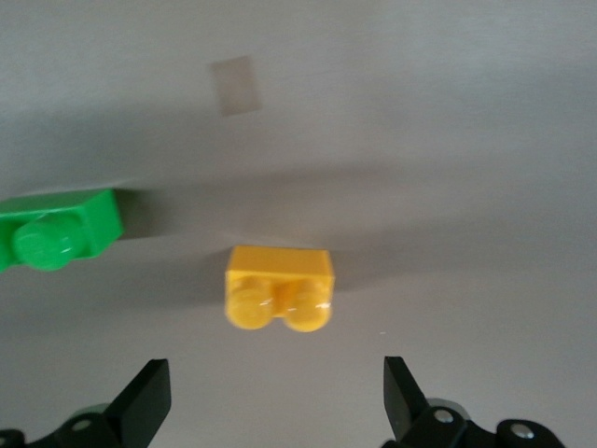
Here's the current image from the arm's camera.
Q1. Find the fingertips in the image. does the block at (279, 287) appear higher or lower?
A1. higher

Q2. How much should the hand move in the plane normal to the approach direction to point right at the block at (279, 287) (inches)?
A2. 0.1 in left, then 0.9 in up

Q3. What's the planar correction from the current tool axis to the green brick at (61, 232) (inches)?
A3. 4.4 in left, then 2.3 in up

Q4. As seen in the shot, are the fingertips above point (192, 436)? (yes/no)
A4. yes

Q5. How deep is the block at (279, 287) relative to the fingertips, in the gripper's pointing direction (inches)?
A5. 2.1 in

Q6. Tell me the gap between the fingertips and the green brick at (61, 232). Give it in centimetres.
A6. 12.7 cm

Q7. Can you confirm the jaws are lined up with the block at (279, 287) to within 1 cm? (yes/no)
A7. no

